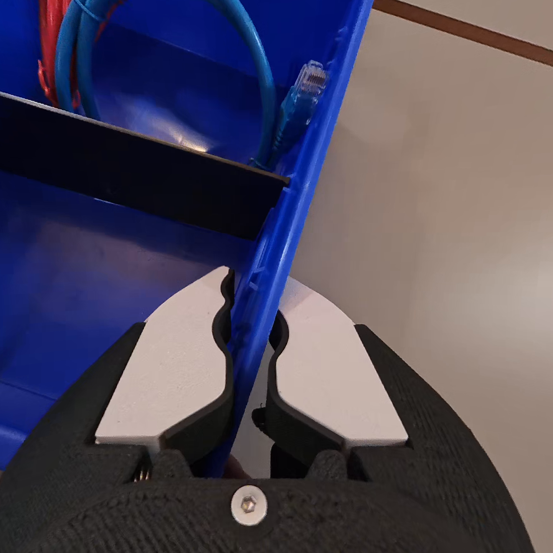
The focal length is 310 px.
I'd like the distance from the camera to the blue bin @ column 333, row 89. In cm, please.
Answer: 12.8 centimeters.
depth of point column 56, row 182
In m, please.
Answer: 0.180 meters.
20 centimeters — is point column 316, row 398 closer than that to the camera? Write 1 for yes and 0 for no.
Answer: 1
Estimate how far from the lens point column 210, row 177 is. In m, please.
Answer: 0.144 meters.
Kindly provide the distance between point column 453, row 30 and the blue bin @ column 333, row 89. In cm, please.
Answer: 26.7 centimeters.
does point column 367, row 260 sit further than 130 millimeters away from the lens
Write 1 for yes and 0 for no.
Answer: 1
